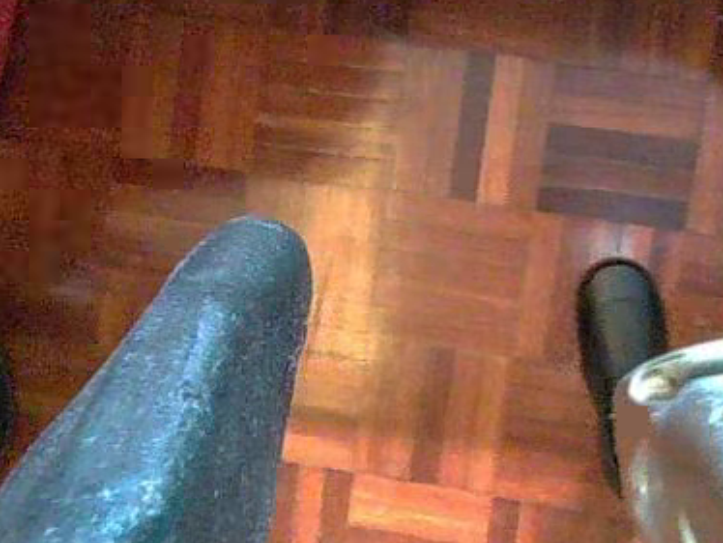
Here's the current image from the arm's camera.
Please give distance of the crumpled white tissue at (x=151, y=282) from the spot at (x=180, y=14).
I can't see the crumpled white tissue here.
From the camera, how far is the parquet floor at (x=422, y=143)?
27.1 inches or so.
